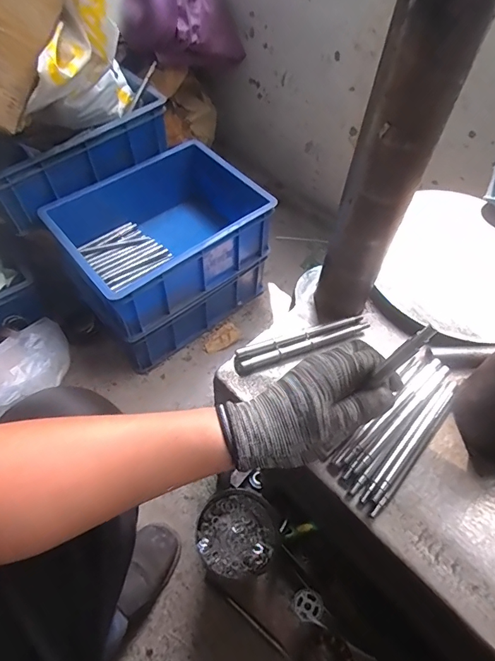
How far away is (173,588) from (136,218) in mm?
755

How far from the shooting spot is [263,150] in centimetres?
130.4

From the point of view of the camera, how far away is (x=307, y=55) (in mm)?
1023

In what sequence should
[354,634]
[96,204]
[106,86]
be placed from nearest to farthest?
[354,634] → [106,86] → [96,204]

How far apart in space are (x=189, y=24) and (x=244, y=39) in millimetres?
251

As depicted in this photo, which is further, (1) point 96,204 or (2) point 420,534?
(1) point 96,204

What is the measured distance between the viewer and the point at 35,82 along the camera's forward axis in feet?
2.267

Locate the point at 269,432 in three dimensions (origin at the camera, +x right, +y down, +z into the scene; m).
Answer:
(0.018, 0.082, 0.346)

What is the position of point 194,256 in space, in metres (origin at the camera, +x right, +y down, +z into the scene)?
(-0.101, -0.140, 0.811)

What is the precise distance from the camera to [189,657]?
0.696 m

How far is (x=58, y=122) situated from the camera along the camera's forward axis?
2.714ft

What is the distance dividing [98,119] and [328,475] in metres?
0.818

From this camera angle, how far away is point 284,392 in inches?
13.94

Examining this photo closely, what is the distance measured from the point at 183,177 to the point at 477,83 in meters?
0.620

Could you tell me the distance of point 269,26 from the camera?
3.413 feet

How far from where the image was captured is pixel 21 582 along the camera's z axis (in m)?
0.388

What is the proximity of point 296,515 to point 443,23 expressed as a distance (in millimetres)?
761

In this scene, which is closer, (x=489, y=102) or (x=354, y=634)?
(x=354, y=634)

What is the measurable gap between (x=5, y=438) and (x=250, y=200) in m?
0.794

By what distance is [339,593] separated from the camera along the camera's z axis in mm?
754

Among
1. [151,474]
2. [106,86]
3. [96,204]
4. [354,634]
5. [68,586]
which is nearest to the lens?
[151,474]

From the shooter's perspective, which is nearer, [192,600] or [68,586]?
[68,586]

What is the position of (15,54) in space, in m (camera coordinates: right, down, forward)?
(-0.357, -0.424, 0.661)
